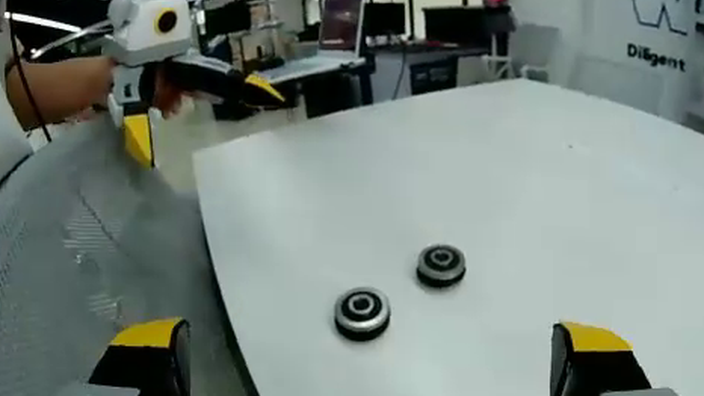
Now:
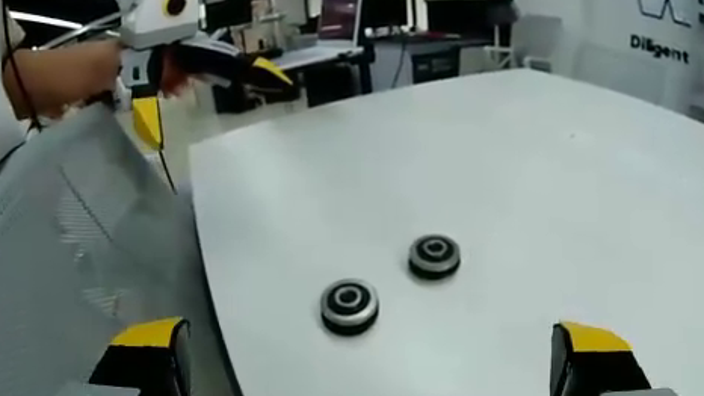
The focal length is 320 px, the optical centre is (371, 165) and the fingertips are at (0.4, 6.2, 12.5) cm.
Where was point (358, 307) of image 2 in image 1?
[371, 314]
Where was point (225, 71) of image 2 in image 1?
[218, 89]
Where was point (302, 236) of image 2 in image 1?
[311, 246]
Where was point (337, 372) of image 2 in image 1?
[351, 378]
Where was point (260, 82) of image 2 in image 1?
[253, 99]
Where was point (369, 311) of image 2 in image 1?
[381, 318]
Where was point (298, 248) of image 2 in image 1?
[308, 258]
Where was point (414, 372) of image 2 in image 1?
[426, 376]
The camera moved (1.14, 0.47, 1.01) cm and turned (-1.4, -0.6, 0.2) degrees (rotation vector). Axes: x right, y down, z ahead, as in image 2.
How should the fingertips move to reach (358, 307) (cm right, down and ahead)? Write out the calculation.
Match in image 1: (371, 314)
Lens distortion: small
With the camera's turn undone = (371, 314) rotated by (1.4, 0.6, -0.2) degrees = (375, 305)
Disparity in x = 375 − 358 = 17 px
Pixels from centre = 375 − 371 = 4 px
Depth = (focal length × move right − pixels from centre × move ahead) / disparity = (320 × 1.14 − 4 × 1.01) / 17 = (364.8 − 4.04) / 17 = 360.76 / 17 = 21.2 cm
Right of the camera ≈ -0.9 cm
Down from the camera ≈ 10.1 cm
From the fingertips = (right, down, depth) − fingertips = (-0.9, 10.1, 21.2) − (0.4, 6.2, 12.5) = (-1.3, 3.9, 8.7) cm
Between the fingers? no
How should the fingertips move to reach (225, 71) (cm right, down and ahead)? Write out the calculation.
Match in image 1: (218, 89)
Lens distortion: too large to triangulate
Depth ≈ 27.5 cm
Right of the camera ≈ -14.0 cm
Down from the camera ≈ -9.0 cm
From the fingertips = (right, down, depth) − fingertips = (-14.0, -9.0, 27.5) − (0.4, 6.2, 12.5) = (-14.4, -15.2, 15.0) cm
Between the fingers? no
